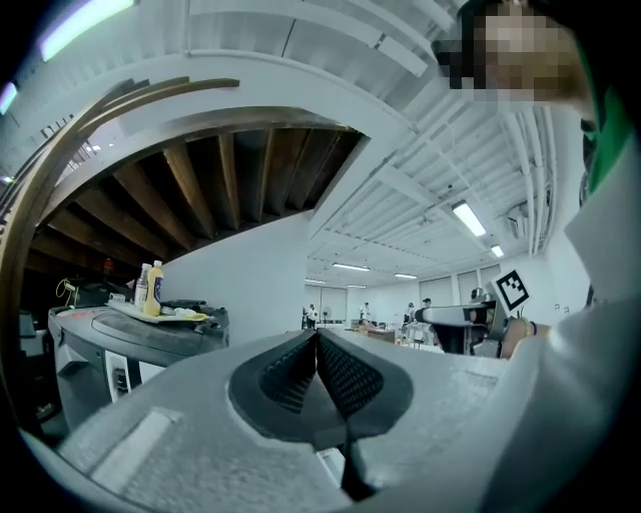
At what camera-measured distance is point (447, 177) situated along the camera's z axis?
4.521ft

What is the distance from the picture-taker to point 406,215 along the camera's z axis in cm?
222.7

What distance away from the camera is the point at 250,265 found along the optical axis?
5.276 ft

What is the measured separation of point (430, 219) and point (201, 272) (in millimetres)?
2756

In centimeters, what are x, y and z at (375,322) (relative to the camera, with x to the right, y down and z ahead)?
(205.3, 245.4, 497.6)

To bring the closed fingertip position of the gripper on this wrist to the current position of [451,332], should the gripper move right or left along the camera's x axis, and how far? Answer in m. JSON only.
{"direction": "right", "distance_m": 0.193}

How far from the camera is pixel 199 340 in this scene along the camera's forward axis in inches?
16.01

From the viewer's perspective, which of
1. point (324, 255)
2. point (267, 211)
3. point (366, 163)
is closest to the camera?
point (366, 163)

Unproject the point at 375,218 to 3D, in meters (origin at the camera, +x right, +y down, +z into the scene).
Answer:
(0.959, -0.587, 2.415)

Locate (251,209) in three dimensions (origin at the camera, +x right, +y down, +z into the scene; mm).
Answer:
(-675, -451, 1449)

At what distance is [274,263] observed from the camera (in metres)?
1.736

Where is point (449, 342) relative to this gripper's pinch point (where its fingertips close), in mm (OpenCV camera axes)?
(194, 83, 59)

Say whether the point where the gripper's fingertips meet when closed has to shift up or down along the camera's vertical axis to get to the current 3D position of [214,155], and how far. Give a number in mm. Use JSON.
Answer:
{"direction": "up", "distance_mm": 603}

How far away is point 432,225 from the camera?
91.43 inches

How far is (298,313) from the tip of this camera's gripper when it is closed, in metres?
1.765

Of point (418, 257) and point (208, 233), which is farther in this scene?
point (418, 257)

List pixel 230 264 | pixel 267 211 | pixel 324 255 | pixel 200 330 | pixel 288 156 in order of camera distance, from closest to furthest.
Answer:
1. pixel 200 330
2. pixel 288 156
3. pixel 230 264
4. pixel 267 211
5. pixel 324 255

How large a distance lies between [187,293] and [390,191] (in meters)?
2.661

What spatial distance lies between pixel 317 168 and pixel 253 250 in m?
1.113

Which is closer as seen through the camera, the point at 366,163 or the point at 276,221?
the point at 366,163

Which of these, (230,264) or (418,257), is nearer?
(230,264)

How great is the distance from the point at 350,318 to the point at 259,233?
16.329ft

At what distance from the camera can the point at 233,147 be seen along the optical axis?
0.782 m

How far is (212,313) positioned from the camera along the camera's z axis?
3.203 ft

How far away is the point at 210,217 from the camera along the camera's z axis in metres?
1.243

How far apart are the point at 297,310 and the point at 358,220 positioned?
1.744 metres

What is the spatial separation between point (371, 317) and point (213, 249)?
5317 millimetres
